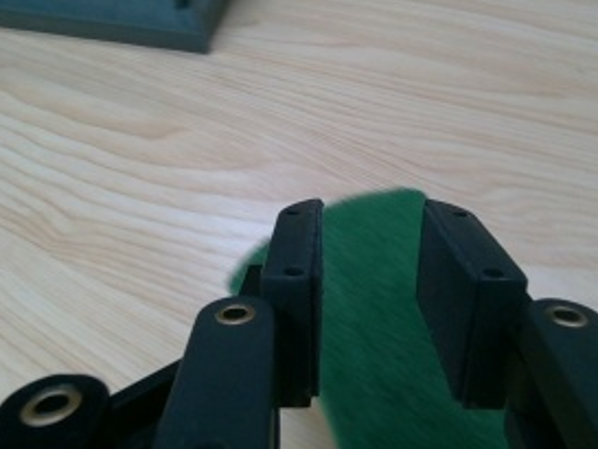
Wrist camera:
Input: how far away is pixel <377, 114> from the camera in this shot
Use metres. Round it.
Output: 0.23
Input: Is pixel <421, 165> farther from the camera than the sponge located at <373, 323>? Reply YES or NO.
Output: YES
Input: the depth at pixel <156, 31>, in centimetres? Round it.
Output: 27
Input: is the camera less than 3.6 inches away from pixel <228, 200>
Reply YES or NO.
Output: NO
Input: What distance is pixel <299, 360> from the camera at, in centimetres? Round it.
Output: 8
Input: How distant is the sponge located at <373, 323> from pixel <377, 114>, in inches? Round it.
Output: 5
